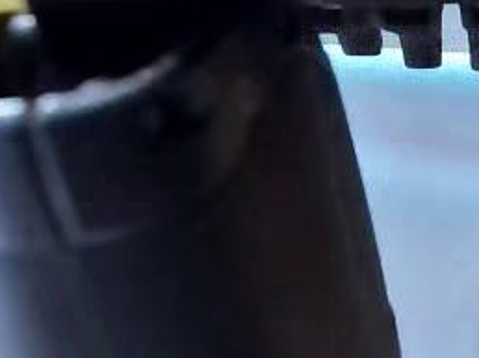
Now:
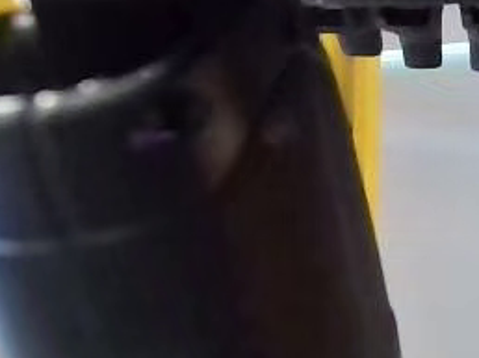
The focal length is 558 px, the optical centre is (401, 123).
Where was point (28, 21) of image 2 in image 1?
on the gripper
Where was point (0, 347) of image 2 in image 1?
on the gripper
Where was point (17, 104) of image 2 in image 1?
on the gripper
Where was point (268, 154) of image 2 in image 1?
on the gripper
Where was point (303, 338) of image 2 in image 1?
on the gripper
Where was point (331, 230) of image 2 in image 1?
on the gripper
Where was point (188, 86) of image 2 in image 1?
on the gripper
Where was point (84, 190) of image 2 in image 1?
on the gripper
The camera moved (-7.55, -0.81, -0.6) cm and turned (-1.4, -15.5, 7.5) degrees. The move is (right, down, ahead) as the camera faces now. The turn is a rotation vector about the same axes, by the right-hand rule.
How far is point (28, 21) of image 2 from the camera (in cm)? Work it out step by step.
Same point in image 1: it moves with the camera, so can't triangulate
Depth ≈ 5.4 cm
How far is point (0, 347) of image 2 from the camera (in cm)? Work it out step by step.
Same point in image 1: it moves with the camera, so can't triangulate
Depth ≈ 5.2 cm
